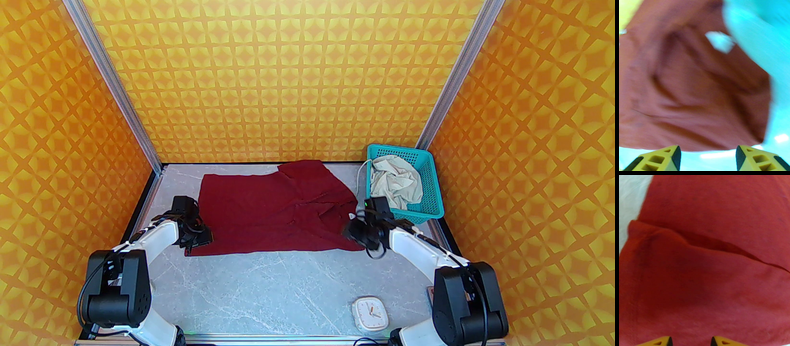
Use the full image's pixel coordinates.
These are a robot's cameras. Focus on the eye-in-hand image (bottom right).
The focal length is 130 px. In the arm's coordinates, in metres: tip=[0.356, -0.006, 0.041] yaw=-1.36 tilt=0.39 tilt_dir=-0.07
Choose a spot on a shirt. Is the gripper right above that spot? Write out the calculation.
Shirt: pixel (712, 278)
Going straight down, the gripper lands at: (678, 319)
Gap right in the image ≈ 0.032 m
Gap up in the image ≈ 0.038 m
Image right, in the arm's axes = (cos(yaw), sin(yaw)) = (cos(-1.36), sin(-1.36)) = (0.209, -0.978)
Image up, in the arm's axes = (-sin(yaw), cos(yaw)) = (0.978, 0.209)
Move = gap right × image right + gap up × image up = 0.032 × (0.209, -0.978) + 0.038 × (0.978, 0.209) = (0.044, -0.023) m
Target = tip + move = (0.356, -0.006) + (0.044, -0.023) = (0.400, -0.029) m
Distance to move = √(0.044² + (-0.023)²) = 0.050 m
Lined up (within 0.02 m)? 0.050 ≥ 0.02, so no
